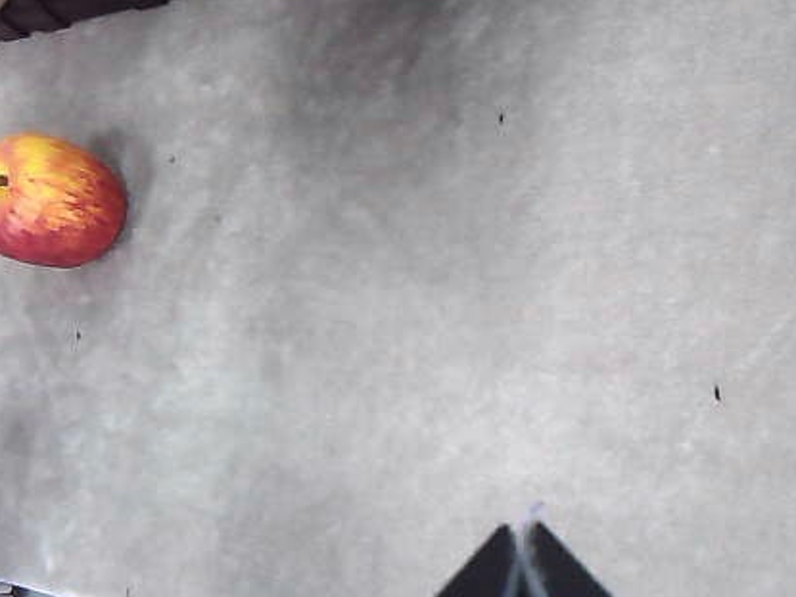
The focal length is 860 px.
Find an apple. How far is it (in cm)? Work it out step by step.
Position in the image: (48, 204)
Endpoints: (27, 264), (68, 140)
Size in pixels = sqrt((68 - 27)**2 + (264 - 140)**2) = 131 px
True size ~ 7.2 cm
Depth = focal length * true size / size in pixels = 860 * 7.2 / 131 = 47.3 cm
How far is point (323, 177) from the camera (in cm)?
45.1
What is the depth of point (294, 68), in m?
0.466
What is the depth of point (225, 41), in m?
0.491
